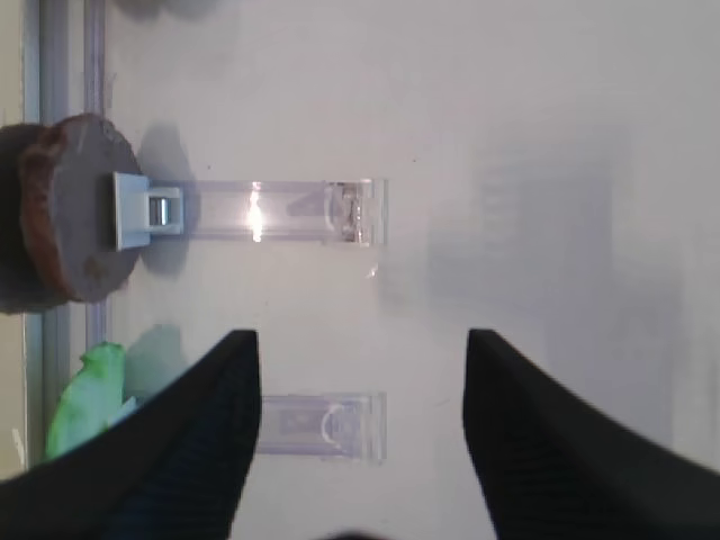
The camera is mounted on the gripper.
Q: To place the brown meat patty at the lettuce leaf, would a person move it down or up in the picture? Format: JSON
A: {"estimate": "down"}
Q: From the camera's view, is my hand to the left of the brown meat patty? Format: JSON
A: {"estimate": false}
